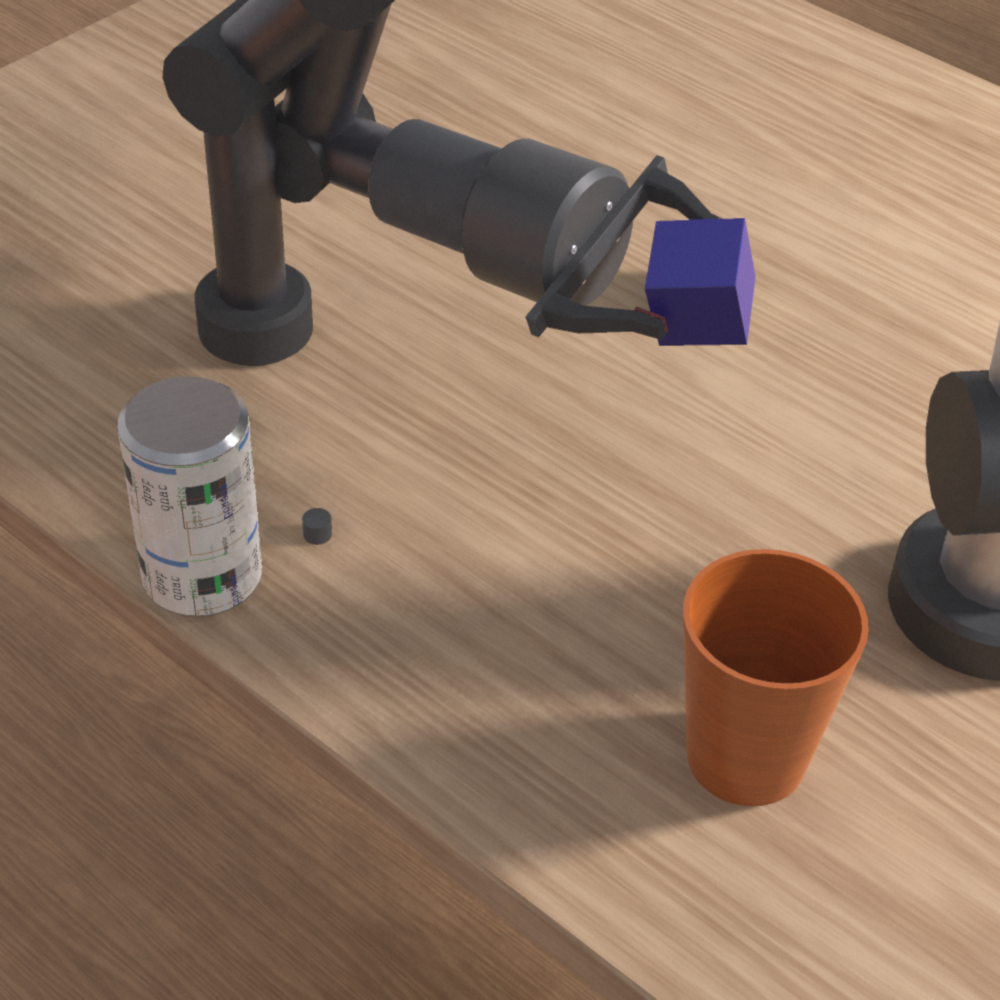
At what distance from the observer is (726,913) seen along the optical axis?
0.879m

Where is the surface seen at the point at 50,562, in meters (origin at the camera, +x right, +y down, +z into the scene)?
(-0.258, 0.036, 1.058)

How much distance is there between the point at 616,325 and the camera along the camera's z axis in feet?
3.137

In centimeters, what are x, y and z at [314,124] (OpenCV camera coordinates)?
(-10.5, -21.3, 104.5)

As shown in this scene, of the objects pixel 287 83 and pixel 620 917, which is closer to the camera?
pixel 620 917

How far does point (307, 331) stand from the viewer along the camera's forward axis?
1.151m

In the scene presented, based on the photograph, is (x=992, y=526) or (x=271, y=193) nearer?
(x=992, y=526)

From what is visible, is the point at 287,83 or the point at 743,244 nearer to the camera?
the point at 743,244

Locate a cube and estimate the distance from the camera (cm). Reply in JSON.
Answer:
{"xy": [701, 281], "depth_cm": 92.9}

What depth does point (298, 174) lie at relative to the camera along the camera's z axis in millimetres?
1078

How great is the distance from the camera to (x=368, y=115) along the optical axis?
109.6cm

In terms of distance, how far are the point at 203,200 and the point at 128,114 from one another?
121mm

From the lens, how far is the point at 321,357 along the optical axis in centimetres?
115.3

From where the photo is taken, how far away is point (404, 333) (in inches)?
46.14

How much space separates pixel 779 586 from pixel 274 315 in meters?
0.385

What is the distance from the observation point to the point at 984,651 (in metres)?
0.966

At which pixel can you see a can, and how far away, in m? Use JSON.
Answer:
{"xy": [192, 494], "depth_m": 0.929}

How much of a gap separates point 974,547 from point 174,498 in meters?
0.413

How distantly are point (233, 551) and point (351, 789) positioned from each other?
0.459 feet
